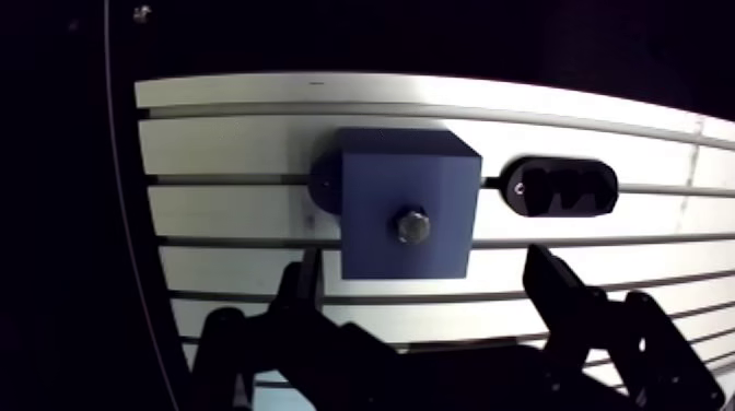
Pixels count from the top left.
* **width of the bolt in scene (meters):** 0.018
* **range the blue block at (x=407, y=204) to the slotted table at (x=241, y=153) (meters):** 0.126
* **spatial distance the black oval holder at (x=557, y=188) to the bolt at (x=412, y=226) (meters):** 0.118
